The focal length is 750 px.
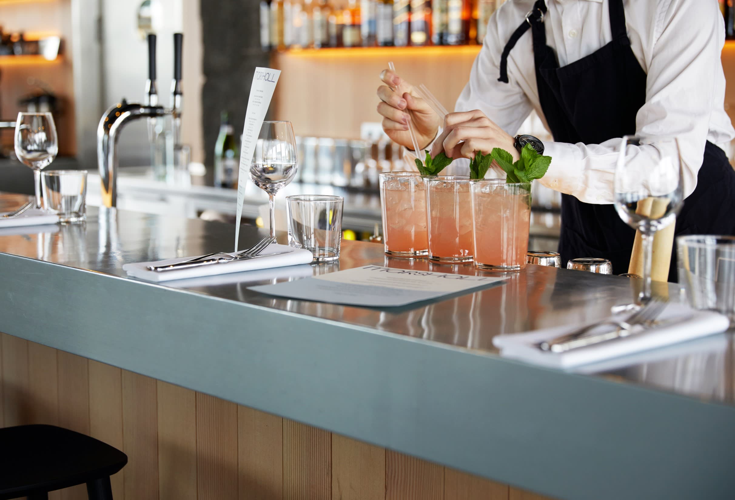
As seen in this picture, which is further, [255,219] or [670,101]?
[255,219]

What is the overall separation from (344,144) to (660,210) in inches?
117

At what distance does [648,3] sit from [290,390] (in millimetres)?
1142

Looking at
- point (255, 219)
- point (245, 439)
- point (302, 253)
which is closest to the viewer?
point (302, 253)

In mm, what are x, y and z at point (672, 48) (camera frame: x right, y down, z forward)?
(581, -383, 1432)

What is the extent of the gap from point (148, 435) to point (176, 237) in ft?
1.32

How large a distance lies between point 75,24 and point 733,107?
4055mm

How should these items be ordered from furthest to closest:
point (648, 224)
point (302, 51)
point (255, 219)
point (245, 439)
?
1. point (302, 51)
2. point (255, 219)
3. point (245, 439)
4. point (648, 224)

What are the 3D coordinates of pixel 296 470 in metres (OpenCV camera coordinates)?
(-0.11, 0.35, 1.20)

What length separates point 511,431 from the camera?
2.10 ft

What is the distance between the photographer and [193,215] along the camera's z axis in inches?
136

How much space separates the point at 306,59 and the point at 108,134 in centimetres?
220

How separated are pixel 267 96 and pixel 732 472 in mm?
758

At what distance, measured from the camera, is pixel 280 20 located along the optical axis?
387 centimetres

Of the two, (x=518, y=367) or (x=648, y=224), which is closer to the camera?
(x=518, y=367)

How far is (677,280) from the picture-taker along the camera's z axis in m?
1.73

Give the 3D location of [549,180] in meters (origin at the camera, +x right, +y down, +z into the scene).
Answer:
(0.34, -0.13, 1.41)

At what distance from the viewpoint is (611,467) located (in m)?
0.59

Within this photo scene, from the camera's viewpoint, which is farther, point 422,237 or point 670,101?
point 670,101

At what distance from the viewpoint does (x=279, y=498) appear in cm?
124

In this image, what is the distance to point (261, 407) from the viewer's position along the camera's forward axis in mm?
817

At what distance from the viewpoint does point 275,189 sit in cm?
120

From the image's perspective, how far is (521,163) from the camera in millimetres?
983
